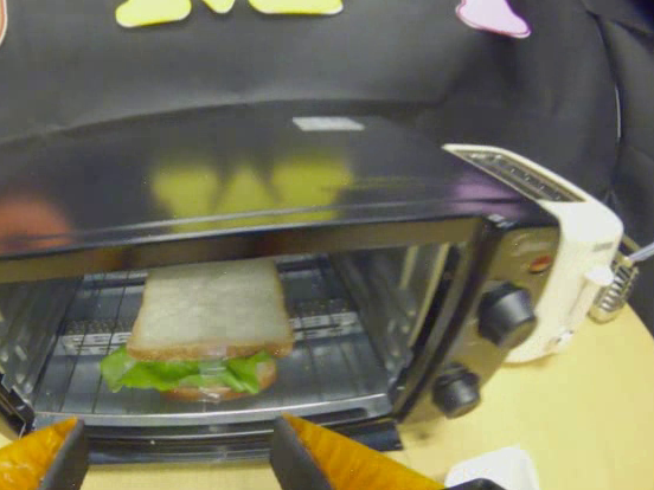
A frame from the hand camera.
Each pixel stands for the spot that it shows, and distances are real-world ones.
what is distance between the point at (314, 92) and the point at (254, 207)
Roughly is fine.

Approx. 19 inches.

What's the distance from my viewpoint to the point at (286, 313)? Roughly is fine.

Approx. 11 inches.

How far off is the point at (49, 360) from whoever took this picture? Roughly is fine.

Approx. 8 inches.

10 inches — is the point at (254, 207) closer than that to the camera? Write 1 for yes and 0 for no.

1

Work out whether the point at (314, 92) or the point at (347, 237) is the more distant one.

The point at (314, 92).

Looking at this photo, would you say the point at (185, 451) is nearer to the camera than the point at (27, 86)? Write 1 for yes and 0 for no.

1

